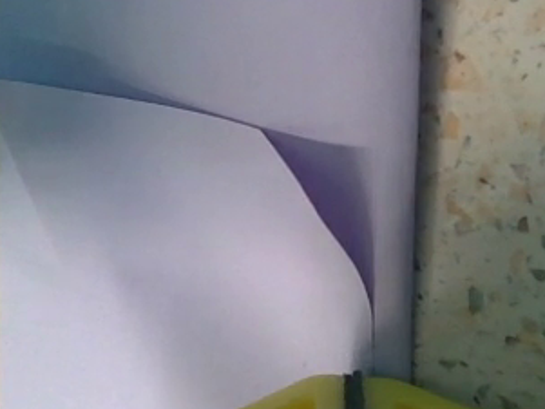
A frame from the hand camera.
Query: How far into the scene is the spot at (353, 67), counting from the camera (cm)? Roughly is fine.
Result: About 9 centimeters
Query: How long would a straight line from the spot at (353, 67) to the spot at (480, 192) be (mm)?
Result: About 22 millimeters
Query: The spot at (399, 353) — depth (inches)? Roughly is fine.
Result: About 4 inches
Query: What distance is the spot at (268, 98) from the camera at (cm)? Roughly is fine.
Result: About 9 centimeters
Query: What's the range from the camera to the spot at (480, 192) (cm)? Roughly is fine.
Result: About 8 centimeters
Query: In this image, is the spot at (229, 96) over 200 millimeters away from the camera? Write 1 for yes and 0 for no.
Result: 0
